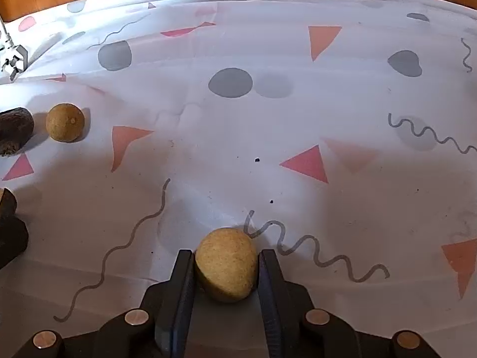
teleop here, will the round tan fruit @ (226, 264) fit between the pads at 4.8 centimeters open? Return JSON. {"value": true}
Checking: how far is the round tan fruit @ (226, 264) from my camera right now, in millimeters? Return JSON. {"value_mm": 107}
